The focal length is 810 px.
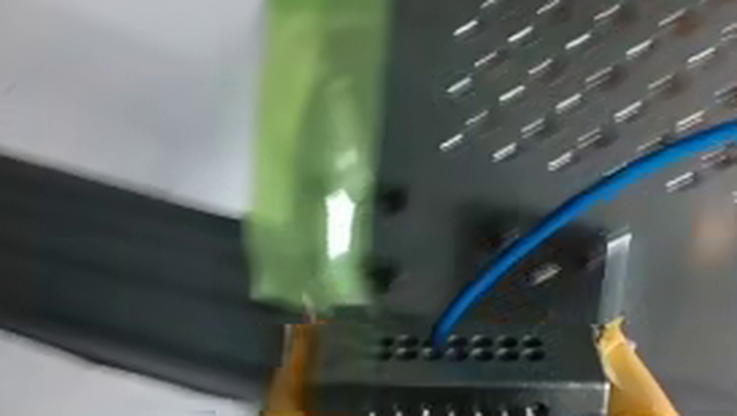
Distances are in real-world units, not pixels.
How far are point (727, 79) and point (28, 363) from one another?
0.33m

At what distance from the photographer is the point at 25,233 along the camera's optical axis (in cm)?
39.1

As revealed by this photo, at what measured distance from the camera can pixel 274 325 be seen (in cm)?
33.5

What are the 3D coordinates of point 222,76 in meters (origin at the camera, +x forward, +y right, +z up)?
(0.327, -0.056, 0.051)

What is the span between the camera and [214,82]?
329mm

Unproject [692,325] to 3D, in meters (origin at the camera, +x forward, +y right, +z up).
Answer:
(0.261, 0.108, -0.039)

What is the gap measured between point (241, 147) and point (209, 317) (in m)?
0.08

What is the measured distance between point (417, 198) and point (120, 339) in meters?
0.16

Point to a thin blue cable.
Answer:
[705, 139]

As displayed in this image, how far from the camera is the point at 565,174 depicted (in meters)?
0.27

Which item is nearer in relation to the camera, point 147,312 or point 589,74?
point 589,74

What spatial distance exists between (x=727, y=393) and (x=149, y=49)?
0.26 metres

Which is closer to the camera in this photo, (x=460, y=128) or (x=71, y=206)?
(x=460, y=128)

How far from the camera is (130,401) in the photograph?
370 millimetres

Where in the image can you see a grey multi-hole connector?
(465, 387)

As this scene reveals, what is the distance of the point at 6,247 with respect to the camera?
0.40 meters

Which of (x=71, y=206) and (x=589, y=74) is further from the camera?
(x=71, y=206)

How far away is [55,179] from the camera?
379 millimetres

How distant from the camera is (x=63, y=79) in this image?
363 millimetres
